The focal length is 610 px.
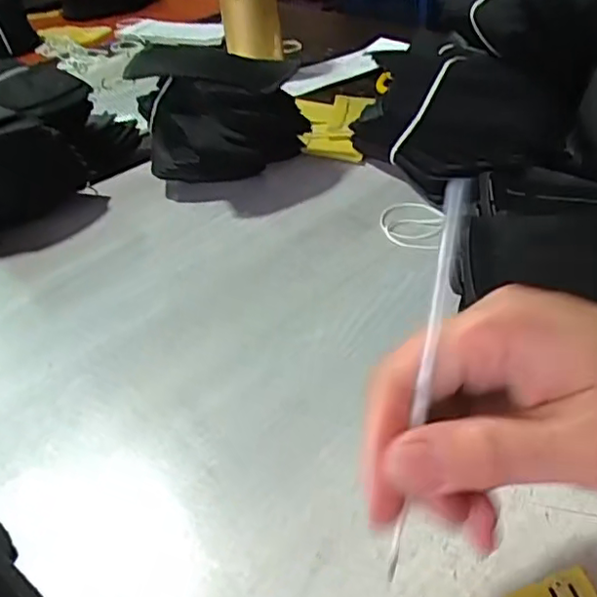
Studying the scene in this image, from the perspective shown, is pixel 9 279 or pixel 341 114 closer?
pixel 9 279

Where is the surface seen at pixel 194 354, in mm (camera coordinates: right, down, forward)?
(-64, 34, 374)

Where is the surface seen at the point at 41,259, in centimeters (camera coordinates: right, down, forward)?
(-19.8, -3.0, 47.2)

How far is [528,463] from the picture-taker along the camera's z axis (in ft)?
0.574

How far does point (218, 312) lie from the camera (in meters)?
0.404

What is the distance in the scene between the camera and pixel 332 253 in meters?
0.454

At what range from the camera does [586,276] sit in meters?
0.372

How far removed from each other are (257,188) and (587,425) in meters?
0.411

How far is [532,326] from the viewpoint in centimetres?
17.9

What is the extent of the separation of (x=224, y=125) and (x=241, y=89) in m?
0.031

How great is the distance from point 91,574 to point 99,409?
0.329 ft

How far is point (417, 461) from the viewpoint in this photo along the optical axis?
18.1cm

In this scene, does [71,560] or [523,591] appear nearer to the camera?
[523,591]

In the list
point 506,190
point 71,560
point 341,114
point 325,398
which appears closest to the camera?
point 71,560

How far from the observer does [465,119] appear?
0.474 metres

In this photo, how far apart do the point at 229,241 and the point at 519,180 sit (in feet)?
0.717

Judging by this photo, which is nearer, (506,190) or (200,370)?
(200,370)

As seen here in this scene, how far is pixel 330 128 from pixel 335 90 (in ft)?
0.480

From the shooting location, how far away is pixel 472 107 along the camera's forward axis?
0.472 metres

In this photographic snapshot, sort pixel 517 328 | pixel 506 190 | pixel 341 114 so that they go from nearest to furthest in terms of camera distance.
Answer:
pixel 517 328 < pixel 506 190 < pixel 341 114

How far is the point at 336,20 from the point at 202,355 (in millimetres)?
883

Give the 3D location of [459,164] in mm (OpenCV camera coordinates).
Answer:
(126, -104, 476)

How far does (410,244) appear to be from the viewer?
453 mm
